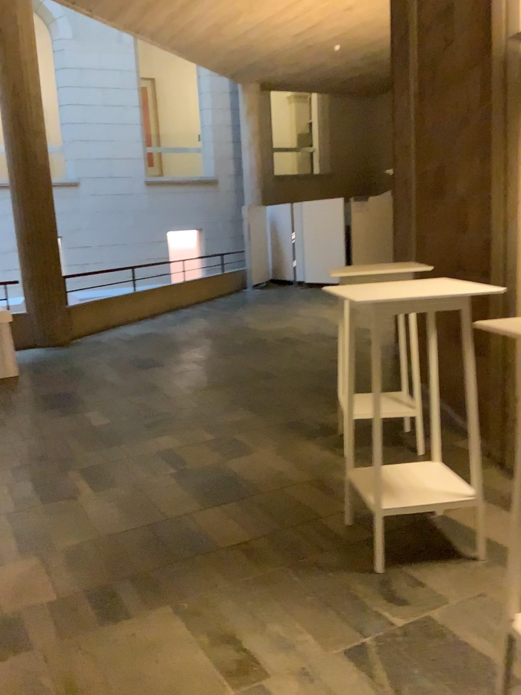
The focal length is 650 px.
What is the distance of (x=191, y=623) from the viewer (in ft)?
8.08

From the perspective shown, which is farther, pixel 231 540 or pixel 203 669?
pixel 231 540

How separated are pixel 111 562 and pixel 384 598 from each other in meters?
1.23

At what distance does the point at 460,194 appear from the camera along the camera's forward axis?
14.5 ft

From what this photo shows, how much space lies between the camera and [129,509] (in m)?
3.50

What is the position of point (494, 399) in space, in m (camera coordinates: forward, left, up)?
(3.99, -1.42, -0.32)

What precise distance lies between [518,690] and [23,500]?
2.75m

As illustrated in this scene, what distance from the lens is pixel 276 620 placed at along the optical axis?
2.45 meters

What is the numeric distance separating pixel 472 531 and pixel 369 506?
1.73 ft

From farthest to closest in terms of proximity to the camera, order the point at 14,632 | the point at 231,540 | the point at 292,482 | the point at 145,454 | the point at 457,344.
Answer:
the point at 457,344 > the point at 145,454 > the point at 292,482 > the point at 231,540 > the point at 14,632

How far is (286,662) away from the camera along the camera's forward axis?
2.20 m

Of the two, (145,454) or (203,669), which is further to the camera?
(145,454)

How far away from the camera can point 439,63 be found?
446cm

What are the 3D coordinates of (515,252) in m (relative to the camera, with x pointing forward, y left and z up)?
(3.56, -1.39, 0.52)

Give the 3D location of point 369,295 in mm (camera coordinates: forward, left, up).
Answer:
(2737, -454, 217)

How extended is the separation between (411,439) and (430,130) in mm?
2307

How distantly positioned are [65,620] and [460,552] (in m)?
1.66

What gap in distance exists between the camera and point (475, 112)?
4036 millimetres

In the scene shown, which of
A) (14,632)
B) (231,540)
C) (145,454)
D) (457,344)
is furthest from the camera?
(457,344)

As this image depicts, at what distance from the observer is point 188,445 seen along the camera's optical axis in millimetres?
4442

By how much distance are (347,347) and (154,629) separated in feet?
4.80

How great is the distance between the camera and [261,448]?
4291 mm

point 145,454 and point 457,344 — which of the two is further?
point 457,344
